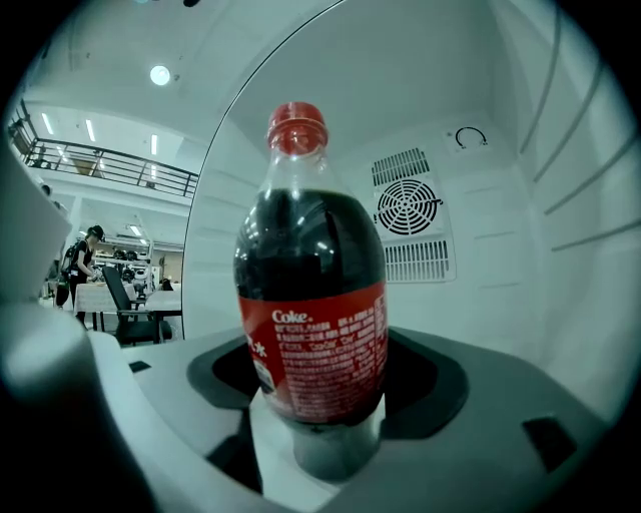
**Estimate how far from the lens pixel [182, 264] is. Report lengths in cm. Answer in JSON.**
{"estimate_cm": 13.5}

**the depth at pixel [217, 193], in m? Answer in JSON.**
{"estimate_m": 0.169}

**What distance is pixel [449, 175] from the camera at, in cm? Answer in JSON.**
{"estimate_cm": 15.9}

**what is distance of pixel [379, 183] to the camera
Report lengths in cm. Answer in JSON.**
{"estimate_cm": 22.4}

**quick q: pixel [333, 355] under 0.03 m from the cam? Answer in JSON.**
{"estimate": false}

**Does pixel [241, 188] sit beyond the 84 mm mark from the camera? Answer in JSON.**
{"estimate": true}

